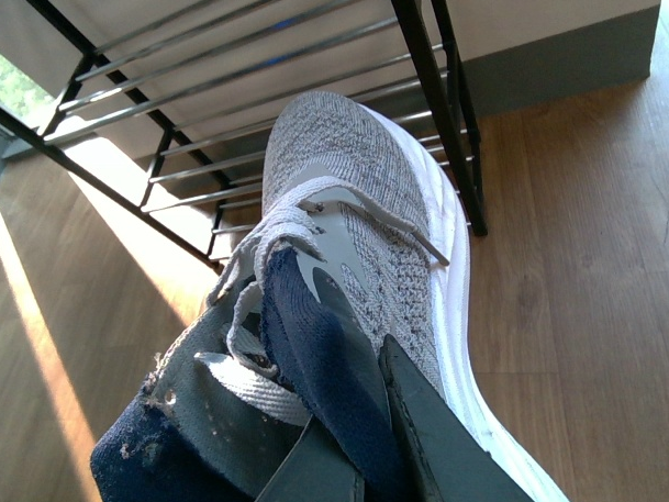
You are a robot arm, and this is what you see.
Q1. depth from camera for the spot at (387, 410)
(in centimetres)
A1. 7.2 centimetres

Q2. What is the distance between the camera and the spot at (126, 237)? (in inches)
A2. 43.9 inches

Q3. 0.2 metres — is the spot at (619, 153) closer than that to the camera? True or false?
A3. false

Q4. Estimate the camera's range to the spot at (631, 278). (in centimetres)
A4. 52.0 centimetres

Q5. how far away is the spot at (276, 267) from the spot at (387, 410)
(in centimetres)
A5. 3.2 centimetres

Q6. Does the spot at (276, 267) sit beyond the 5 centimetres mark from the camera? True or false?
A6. true

